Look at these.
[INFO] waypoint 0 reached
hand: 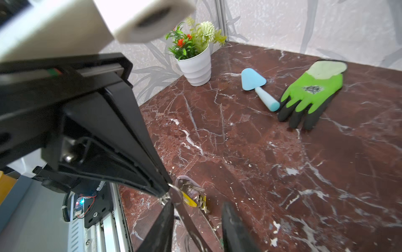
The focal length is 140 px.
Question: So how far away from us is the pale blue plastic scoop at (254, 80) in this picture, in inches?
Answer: Approximately 18.0 in.

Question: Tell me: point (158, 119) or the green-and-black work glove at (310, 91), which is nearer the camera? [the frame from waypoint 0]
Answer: The green-and-black work glove at (310, 91).

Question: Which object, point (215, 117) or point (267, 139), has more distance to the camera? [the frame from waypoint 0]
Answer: Point (215, 117).

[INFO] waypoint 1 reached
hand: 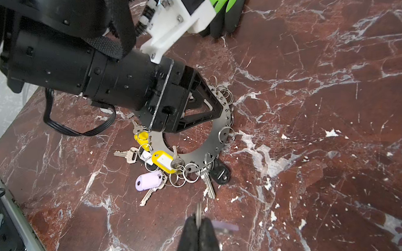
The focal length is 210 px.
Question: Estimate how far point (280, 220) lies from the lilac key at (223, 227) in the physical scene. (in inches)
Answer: Approximately 2.5 in.

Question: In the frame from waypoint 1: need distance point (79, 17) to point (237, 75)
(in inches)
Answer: Approximately 9.5 in.

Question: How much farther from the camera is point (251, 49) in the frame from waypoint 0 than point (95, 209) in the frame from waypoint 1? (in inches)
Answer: 11.1 in.

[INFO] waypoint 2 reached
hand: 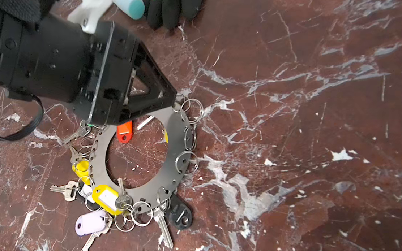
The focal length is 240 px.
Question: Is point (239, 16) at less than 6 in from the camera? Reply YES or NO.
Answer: NO.

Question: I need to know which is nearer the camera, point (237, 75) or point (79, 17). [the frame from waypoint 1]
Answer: Point (79, 17).

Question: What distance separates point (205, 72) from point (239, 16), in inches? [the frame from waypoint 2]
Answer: Approximately 3.0 in.

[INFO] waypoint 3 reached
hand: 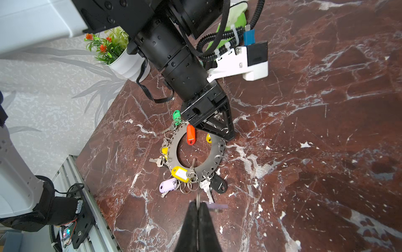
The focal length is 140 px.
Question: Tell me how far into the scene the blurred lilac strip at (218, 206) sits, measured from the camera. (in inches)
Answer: Approximately 9.3 in.

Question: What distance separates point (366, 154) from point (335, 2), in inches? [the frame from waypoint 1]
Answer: Approximately 8.7 in.

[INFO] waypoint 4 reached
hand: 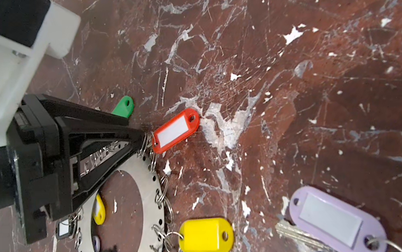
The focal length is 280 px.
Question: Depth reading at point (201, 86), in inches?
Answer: Approximately 9.0 in.

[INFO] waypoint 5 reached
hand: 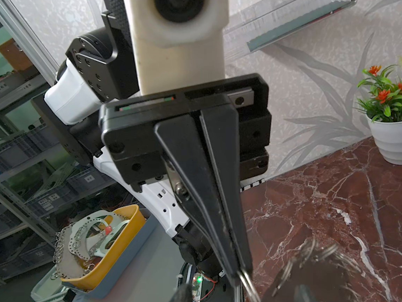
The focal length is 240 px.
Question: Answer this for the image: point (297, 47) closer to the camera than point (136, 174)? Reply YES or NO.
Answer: NO.

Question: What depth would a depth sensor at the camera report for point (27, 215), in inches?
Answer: Approximately 101.0 in.

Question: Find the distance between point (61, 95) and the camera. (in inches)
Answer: Approximately 13.2 in.

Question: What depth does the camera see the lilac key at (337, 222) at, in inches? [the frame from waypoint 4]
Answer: Approximately 5.8 in.

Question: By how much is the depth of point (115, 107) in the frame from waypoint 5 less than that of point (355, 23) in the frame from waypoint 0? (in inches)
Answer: 9.2 in.

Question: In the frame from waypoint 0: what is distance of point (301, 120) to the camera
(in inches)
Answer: Approximately 13.4 in.

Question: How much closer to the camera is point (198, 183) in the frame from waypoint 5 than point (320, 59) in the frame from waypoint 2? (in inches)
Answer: 5.9 in.

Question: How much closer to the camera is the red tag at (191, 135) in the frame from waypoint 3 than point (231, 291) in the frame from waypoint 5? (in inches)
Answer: 5.2 in.

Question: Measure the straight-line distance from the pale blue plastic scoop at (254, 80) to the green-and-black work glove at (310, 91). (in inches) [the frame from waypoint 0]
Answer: Approximately 6.0 in.

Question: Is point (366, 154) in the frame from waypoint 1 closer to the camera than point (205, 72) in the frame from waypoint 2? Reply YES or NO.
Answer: YES.

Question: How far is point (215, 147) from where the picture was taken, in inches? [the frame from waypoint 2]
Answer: Approximately 10.0 in.

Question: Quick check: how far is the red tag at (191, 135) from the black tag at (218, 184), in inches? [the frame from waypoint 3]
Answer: Approximately 4.4 in.

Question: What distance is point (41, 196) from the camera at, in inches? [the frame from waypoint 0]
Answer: Approximately 18.1 in.

